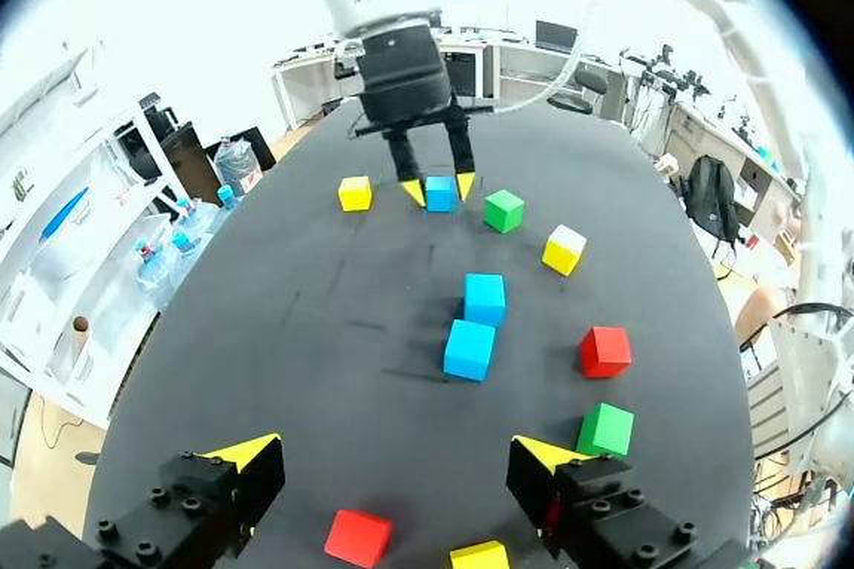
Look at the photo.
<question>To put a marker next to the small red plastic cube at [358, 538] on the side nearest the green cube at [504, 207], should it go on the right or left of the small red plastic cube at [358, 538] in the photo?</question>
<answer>right</answer>
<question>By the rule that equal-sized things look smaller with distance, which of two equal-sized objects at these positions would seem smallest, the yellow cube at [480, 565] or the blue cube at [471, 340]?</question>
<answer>the blue cube</answer>
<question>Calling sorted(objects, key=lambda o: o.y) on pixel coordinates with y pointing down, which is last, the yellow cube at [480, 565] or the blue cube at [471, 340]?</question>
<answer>the yellow cube</answer>
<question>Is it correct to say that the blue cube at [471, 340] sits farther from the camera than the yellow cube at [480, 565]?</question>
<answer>yes</answer>
